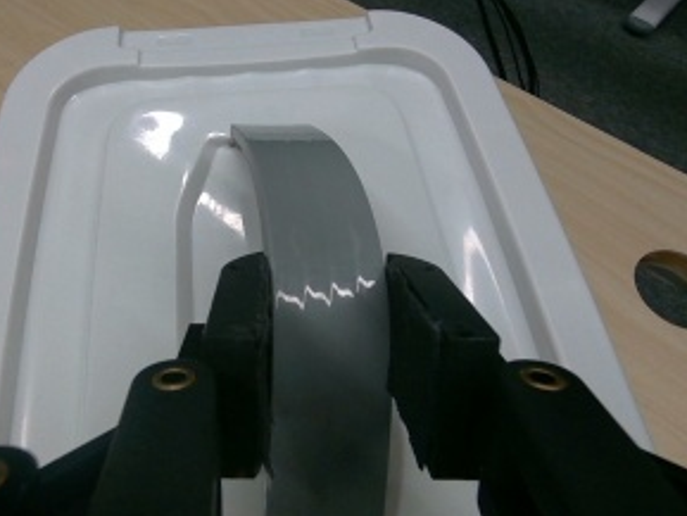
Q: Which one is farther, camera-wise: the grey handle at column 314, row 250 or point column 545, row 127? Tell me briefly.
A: Point column 545, row 127, by depth.
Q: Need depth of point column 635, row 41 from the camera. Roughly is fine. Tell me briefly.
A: Close to 1454 mm.
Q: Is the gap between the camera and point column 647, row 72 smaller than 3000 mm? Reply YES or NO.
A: YES
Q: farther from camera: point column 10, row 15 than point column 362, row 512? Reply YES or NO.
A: YES
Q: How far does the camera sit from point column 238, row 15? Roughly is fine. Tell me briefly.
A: Looks like 391 mm.
